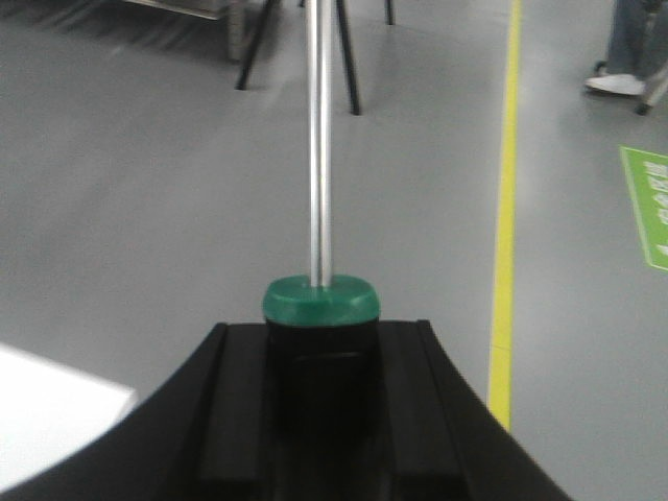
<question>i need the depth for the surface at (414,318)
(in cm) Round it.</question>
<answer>149 centimetres from the camera.</answer>
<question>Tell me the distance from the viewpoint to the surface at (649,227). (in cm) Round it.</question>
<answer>Its depth is about 189 centimetres.</answer>
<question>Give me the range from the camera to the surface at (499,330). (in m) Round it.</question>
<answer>It's roughly 1.49 metres from the lens.</answer>
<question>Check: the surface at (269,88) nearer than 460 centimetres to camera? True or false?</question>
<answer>true</answer>
